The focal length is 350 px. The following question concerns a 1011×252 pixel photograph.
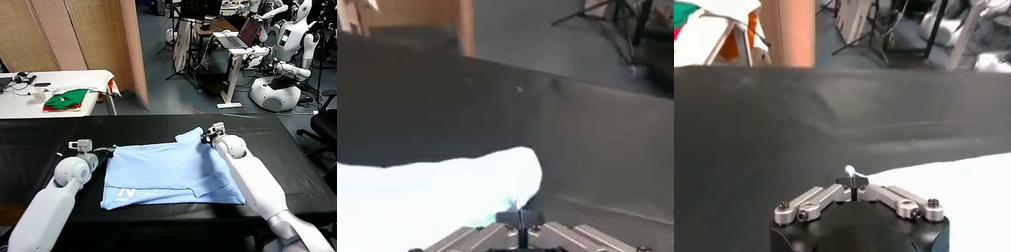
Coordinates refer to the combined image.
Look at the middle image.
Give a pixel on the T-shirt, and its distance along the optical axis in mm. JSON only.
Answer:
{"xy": [415, 198], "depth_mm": 229}

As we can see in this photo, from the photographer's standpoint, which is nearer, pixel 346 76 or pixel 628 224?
pixel 628 224

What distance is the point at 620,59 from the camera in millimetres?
1947

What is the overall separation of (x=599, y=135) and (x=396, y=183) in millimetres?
162

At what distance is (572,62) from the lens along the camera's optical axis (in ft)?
6.24

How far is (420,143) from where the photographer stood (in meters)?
0.27

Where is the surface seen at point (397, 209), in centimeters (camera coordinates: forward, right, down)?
(22.9, -7.2, 5.5)

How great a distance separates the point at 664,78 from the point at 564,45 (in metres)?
0.58

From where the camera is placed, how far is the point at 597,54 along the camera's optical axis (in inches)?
77.82

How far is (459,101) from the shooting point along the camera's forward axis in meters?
0.31

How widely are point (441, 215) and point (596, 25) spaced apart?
220.8cm

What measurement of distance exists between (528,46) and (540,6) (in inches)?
21.64

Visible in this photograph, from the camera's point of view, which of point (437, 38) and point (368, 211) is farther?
point (437, 38)

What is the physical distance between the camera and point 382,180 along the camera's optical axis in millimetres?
236

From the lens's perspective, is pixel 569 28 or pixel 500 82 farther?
pixel 569 28

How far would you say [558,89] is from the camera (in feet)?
1.07

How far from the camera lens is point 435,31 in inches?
72.10

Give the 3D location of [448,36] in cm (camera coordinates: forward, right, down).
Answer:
(182.0, -29.8, -46.6)
